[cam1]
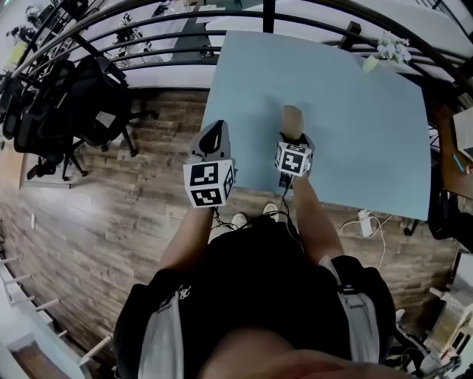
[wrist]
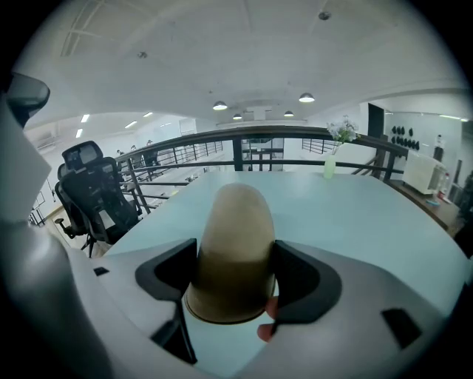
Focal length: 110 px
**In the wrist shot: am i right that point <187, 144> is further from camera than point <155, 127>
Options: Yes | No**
No

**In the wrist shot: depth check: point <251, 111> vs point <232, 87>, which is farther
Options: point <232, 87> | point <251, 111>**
point <251, 111>

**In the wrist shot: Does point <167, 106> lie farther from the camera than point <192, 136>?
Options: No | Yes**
Yes

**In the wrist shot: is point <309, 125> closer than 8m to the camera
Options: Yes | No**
Yes

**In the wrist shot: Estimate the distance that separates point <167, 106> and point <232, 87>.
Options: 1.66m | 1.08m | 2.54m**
2.54m

